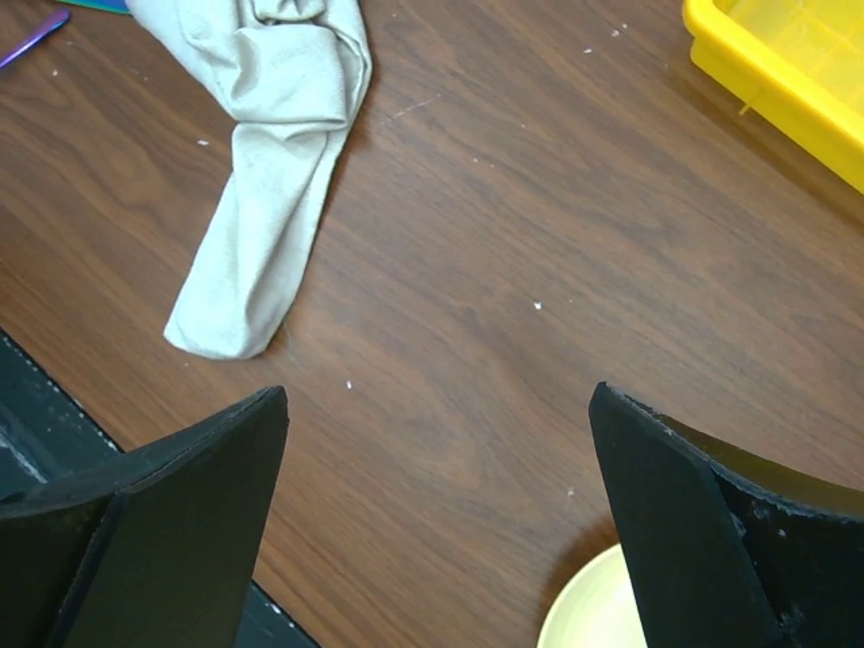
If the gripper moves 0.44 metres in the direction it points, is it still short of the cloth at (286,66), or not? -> no
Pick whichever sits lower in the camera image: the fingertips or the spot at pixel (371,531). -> the spot at pixel (371,531)
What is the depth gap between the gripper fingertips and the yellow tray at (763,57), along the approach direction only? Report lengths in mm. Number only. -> 189
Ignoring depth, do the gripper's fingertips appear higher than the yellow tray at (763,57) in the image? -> no
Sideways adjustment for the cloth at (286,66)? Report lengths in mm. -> 99 to the left
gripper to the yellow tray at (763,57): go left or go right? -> right
